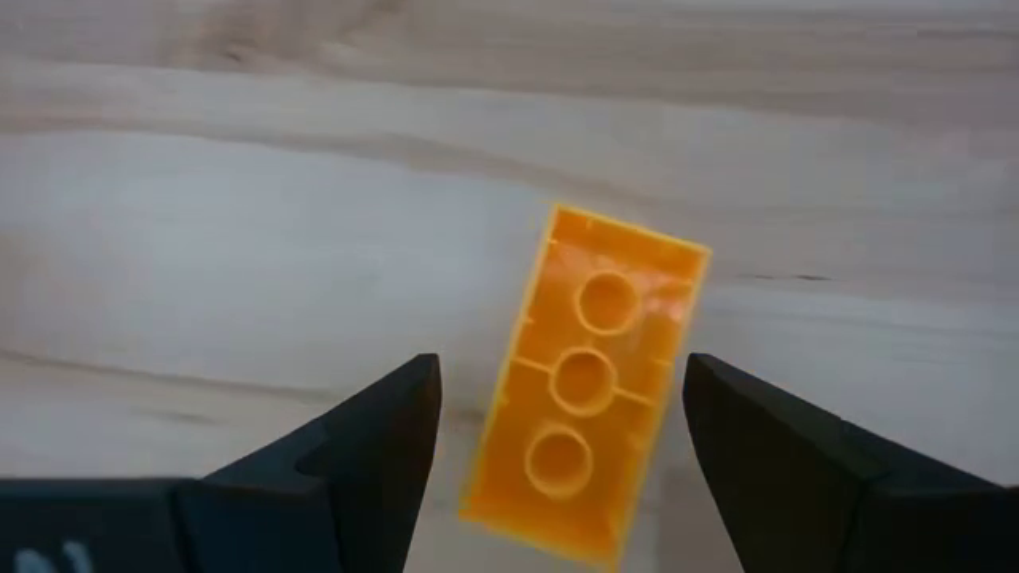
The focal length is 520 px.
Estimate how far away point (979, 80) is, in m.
0.125
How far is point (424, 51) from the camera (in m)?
0.135
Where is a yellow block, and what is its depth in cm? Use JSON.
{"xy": [585, 379], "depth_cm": 10.3}
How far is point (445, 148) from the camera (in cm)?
13.2
